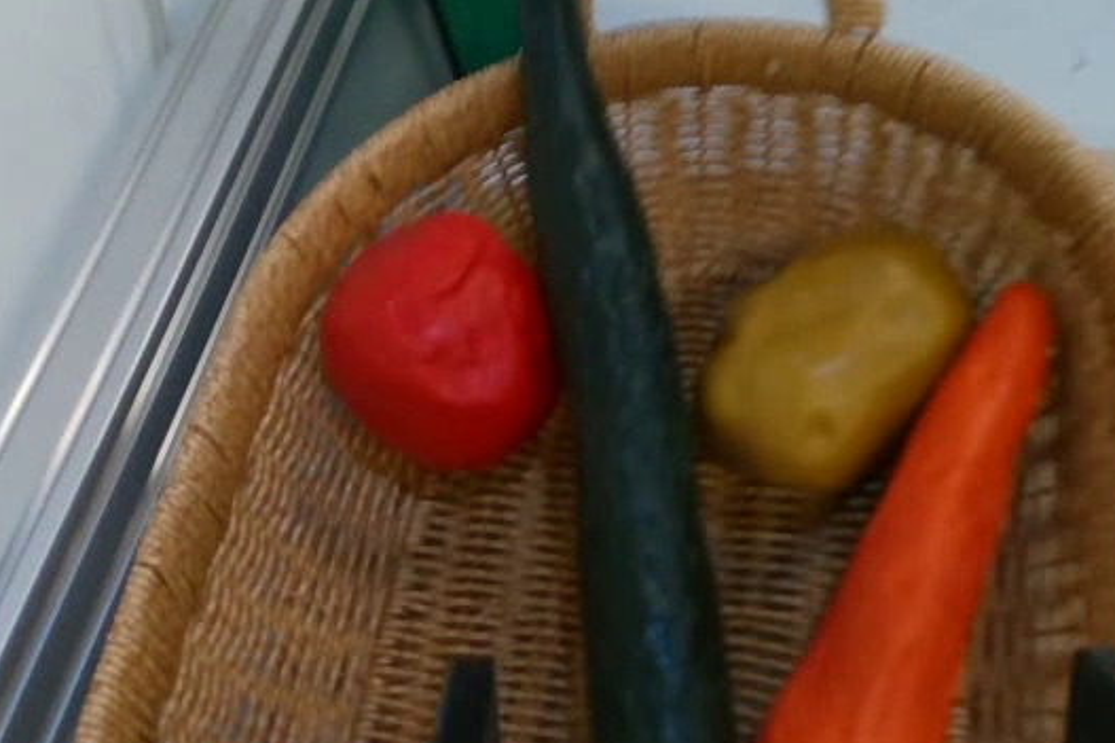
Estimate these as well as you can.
**Question:** To bring the basket at (263,600) to the potato at (834,358), is the motion to the right or to the left in the image?
**Answer:** right

**Question:** Compared with the basket at (263,600), is the red vegetable at (434,339) on the right or the left in the picture?
**Answer:** right

**Question:** Image-space vertical direction needed to move the red vegetable at (434,339) onto the cucumber at (620,490): up or down?
**Answer:** down

**Question:** To place the cucumber at (620,490) at the basket at (263,600), which direction across the image would it travel, left or right?
**Answer:** left

**Question:** Assess: is the red vegetable at (434,339) too wide for a finger spread of 5.4 cm?
**Answer:** Yep

